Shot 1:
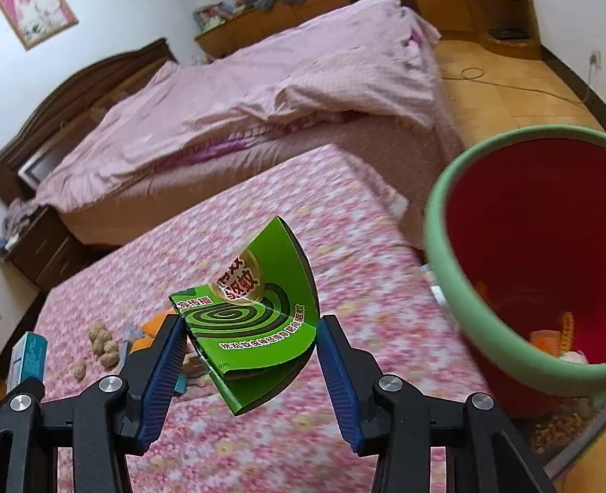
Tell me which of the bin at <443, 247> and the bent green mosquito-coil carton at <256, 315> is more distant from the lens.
My answer is the bin.
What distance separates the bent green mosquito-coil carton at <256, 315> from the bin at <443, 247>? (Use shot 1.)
About 140 mm apart.
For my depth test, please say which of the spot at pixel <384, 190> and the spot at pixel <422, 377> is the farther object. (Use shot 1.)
That would be the spot at pixel <384, 190>.
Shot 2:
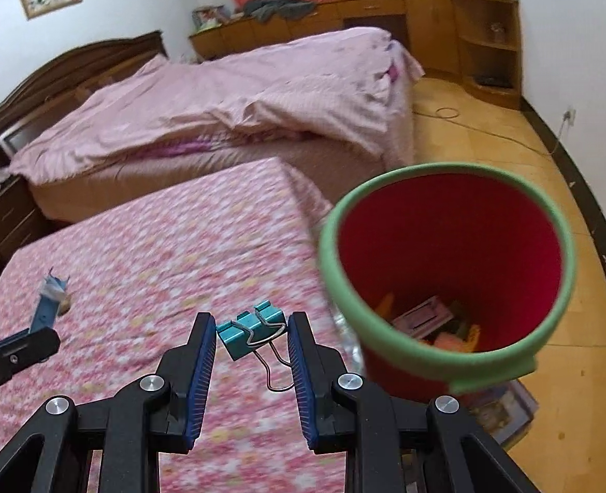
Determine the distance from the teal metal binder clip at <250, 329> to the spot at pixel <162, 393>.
Straight line: 52 mm.
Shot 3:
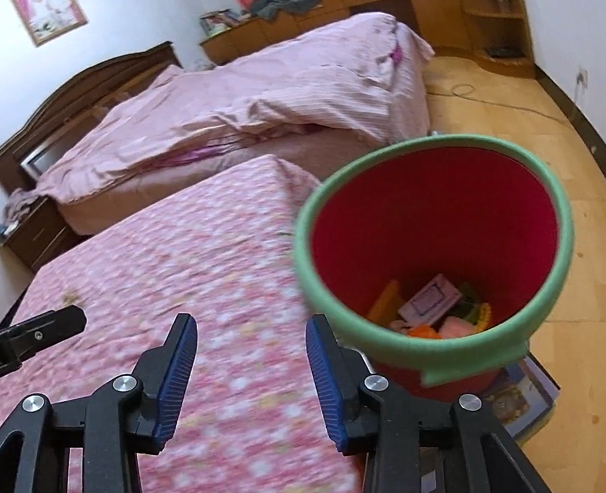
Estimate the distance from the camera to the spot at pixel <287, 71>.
About 1133 mm from the camera.
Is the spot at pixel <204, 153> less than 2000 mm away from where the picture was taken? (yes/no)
Yes
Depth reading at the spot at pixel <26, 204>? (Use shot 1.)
About 1331 mm from the camera.
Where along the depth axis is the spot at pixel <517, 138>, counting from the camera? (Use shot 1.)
It's roughly 251 mm from the lens.
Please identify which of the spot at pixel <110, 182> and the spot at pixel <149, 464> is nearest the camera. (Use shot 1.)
Going with the spot at pixel <149, 464>.
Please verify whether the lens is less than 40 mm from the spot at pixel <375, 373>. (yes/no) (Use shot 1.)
No
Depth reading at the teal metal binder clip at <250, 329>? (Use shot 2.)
120 mm, roughly.
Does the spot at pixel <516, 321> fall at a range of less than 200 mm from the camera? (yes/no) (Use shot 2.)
No
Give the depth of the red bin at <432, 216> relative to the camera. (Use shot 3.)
The red bin at <432, 216> sits about 368 mm away.
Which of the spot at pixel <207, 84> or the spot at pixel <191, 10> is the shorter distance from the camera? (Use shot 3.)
Looks like the spot at pixel <207, 84>.
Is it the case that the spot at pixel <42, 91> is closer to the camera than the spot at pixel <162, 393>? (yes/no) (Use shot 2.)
No
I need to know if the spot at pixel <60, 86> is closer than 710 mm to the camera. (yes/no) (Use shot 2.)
No
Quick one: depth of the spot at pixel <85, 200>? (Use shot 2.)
It's 1154 mm away.
